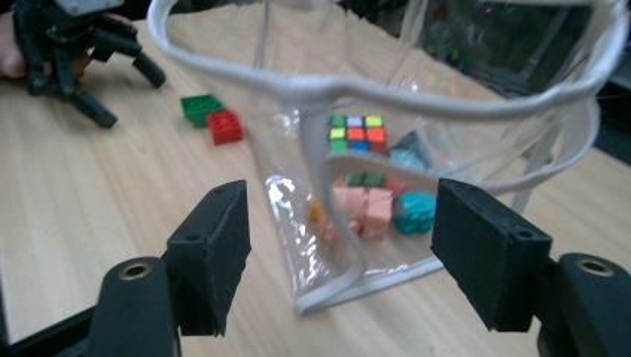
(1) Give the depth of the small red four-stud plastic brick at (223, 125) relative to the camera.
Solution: About 34 centimetres.
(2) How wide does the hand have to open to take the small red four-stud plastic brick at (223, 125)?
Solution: About 3 centimetres.
